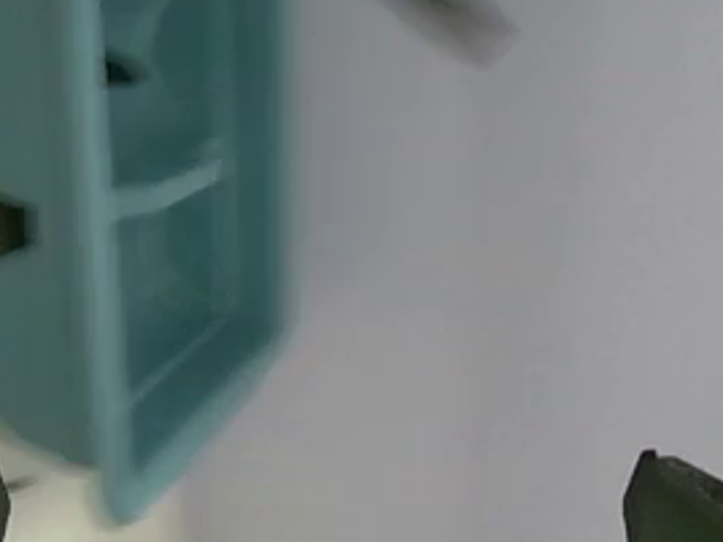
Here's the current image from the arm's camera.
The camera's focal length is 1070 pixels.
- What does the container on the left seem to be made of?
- Teal plastic
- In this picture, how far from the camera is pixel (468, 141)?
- About 0.695m
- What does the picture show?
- A blurry close view of a teal container with a divider at the left, beside a plain pale surface, with dark gripper tips at the lower edges.
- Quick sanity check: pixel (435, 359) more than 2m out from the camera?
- No
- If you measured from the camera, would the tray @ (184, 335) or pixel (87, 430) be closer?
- Pixel (87, 430)
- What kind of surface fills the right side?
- A plain, pale greyish surface
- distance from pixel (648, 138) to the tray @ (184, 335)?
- About 0.313m
